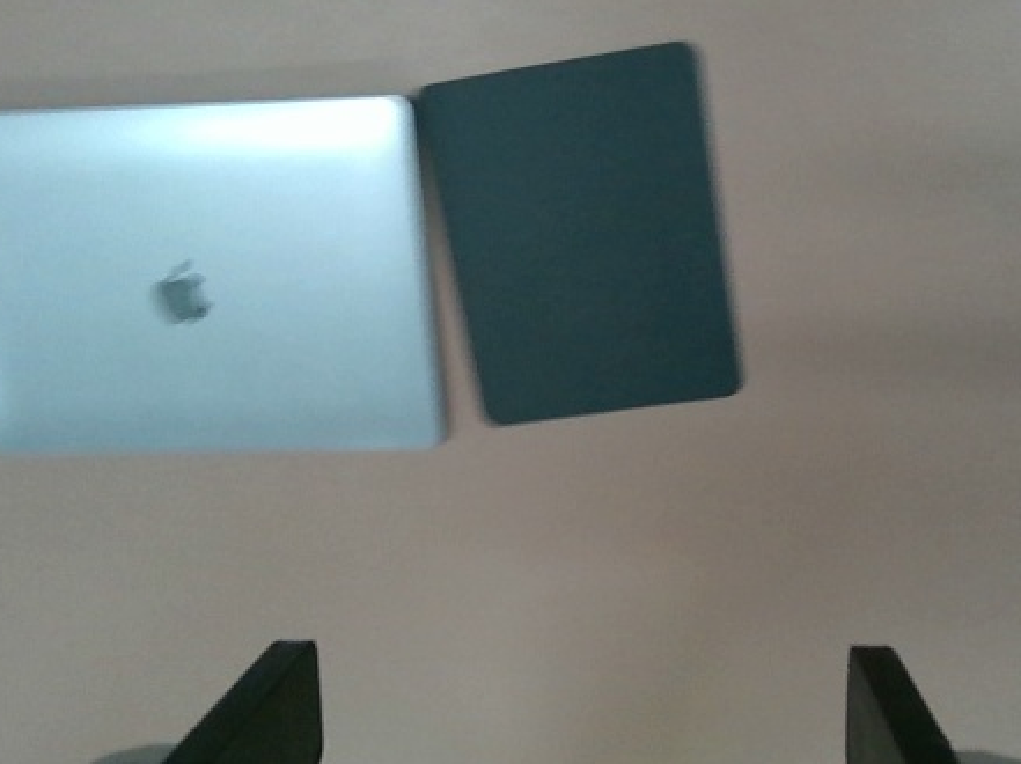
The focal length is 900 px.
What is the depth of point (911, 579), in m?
0.583
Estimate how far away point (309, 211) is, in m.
0.518
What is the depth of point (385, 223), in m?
0.516
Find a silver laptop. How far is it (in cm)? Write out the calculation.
Position in the image: (160, 278)
Endpoints: (163, 108), (178, 450)
Size in pixels = √((178 - 163)² + (450 - 108)²) = 342 px
Actual size ≈ 21.2 cm
Distance = focal length · actual size / size in pixels = 900 · 21.2 / 342 = 55.8 cm
